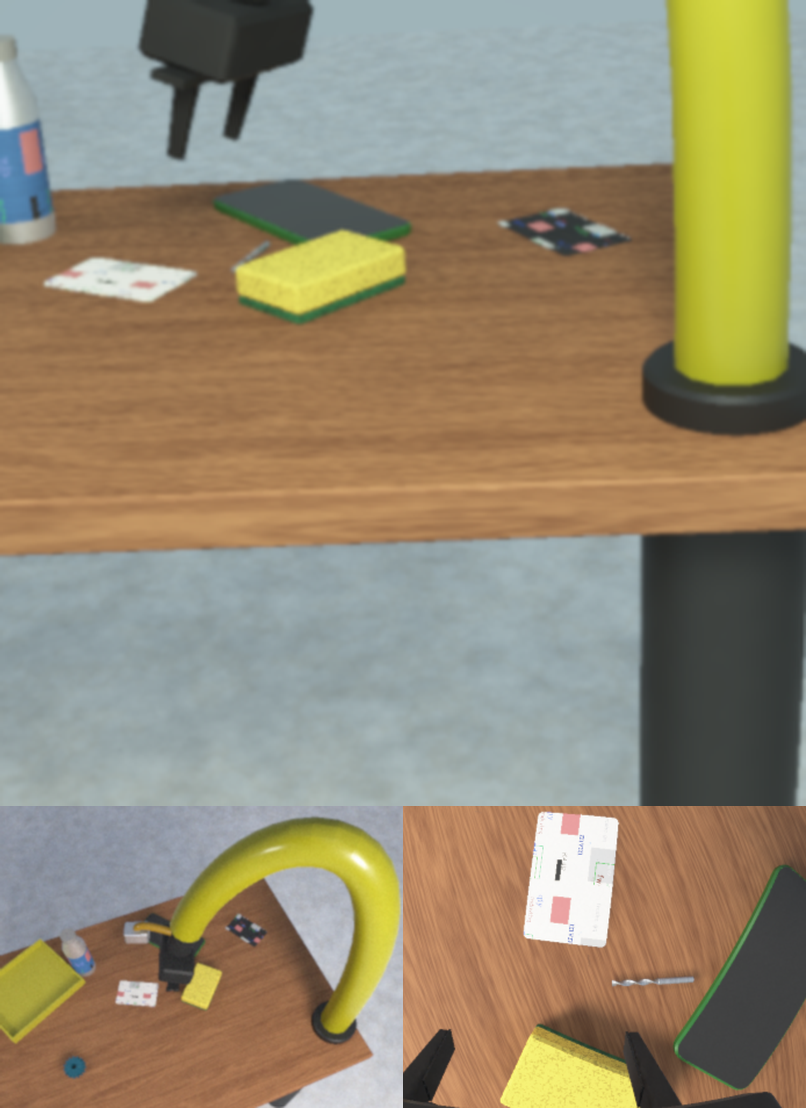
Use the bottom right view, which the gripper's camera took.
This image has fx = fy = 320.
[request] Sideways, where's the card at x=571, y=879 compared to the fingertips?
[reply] Right: 0.6 in
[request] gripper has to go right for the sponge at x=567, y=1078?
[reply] Yes
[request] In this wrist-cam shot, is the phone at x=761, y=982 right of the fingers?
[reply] Yes
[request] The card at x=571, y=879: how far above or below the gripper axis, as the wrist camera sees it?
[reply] Up: 1.8 in
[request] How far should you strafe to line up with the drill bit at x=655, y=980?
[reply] Right: 2.7 in
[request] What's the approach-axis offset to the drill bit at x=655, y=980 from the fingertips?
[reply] 3.3 in
